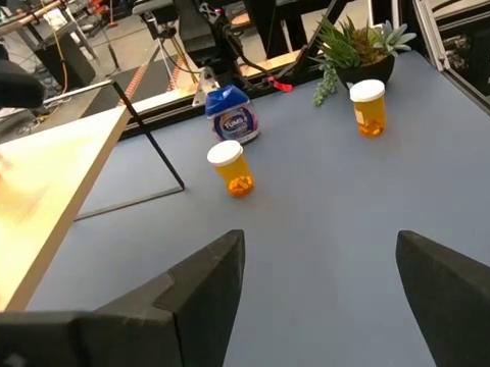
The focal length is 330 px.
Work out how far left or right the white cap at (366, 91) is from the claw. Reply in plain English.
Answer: Compared with the fingertips, the white cap at (366, 91) sits off to the side by 8.8 centimetres to the right.
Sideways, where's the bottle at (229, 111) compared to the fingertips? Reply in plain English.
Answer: Compared with the fingertips, the bottle at (229, 111) sits off to the side by 10.7 centimetres to the left.
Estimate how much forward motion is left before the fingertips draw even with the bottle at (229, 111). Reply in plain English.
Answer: The along-axis distance from the fingertips to the bottle at (229, 111) works out to 41.6 centimetres.
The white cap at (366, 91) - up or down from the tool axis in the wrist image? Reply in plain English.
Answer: In this camera frame, the fingers aim at the white cap at (366, 91) once they move up.
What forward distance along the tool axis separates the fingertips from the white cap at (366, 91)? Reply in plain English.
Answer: The fingertips would come level with the white cap at (366, 91) after a forward move of 35.8 centimetres.
